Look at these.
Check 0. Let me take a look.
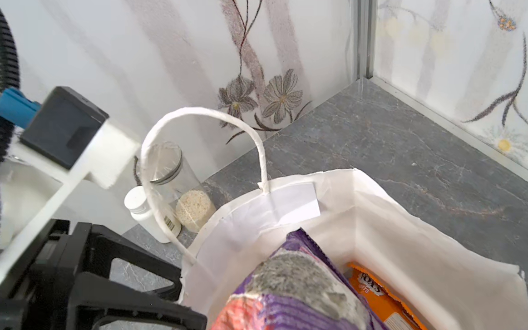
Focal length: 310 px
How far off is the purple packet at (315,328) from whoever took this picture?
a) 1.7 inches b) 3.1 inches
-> b)
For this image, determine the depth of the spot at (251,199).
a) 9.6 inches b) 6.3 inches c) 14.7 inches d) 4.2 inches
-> a)
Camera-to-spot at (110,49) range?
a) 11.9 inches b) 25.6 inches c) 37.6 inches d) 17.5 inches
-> d)
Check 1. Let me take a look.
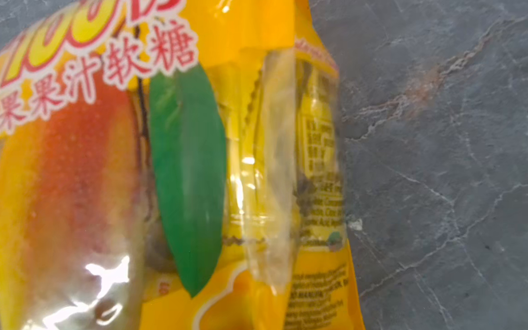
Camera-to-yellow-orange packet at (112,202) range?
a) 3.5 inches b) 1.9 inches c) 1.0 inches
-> a)
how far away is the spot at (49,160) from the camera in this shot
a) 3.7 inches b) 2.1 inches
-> a)
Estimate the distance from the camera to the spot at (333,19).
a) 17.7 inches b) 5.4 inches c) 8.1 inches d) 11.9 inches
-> b)
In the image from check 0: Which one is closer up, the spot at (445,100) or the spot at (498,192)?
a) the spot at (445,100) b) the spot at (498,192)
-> b)
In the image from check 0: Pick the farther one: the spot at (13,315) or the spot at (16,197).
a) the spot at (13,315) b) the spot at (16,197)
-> b)
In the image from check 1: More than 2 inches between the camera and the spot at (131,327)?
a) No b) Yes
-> b)
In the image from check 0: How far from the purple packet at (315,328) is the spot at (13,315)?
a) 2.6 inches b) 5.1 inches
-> b)
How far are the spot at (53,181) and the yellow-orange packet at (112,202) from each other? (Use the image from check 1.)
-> 0.8 inches
